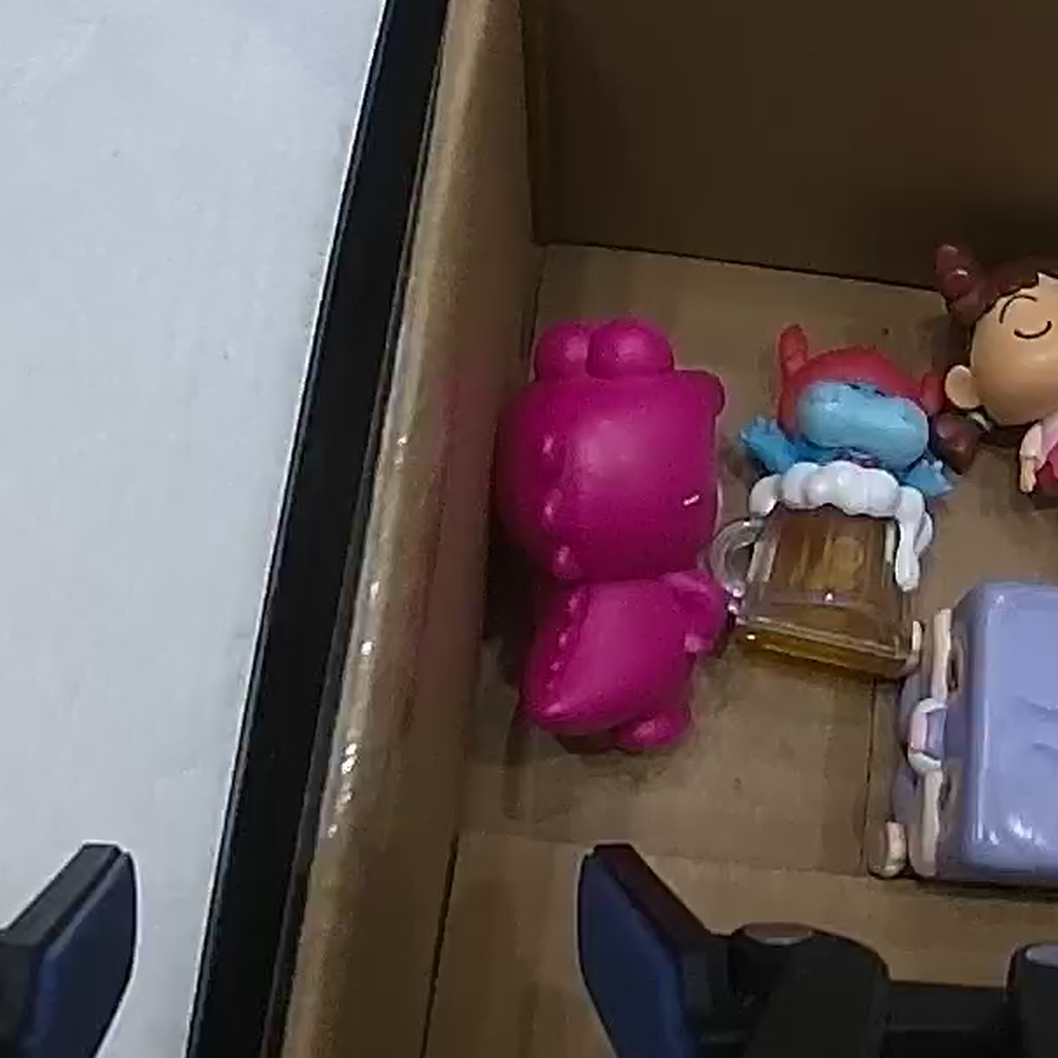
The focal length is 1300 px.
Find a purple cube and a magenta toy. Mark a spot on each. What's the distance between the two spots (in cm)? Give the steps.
Purple cube: pixel (1050, 711), depth ≈ 16.7 cm
Magenta toy: pixel (603, 467), depth ≈ 18.7 cm
Offset in the image plane ≈ 7.3 cm
Depth offset = 18.7 - 16.7 = 2.0 cm
Straight-line distance = √(offset in the image plane² + depth offset²) = √(7.3² + 2.0²) = 7.6 cm
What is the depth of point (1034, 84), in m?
0.17
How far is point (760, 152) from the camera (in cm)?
20.4
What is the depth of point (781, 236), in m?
0.22
